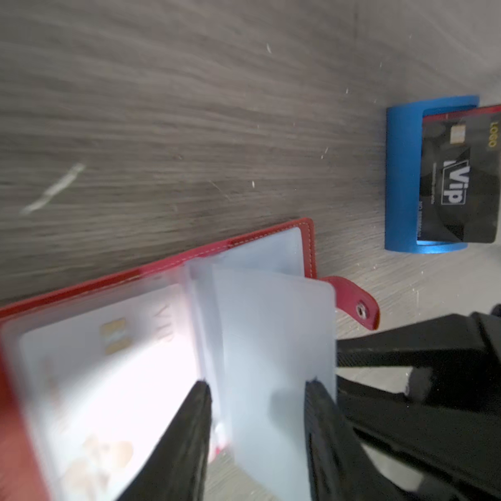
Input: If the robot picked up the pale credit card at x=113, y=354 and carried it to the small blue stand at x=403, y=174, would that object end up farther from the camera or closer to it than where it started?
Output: farther
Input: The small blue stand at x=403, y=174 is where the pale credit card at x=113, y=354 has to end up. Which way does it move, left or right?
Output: right
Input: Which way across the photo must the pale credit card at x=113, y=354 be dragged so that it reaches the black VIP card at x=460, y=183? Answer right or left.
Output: right
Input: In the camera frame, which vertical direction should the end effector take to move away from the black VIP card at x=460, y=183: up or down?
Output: down
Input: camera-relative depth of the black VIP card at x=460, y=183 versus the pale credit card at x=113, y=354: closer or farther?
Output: farther
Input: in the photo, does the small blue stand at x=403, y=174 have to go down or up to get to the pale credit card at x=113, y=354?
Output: down
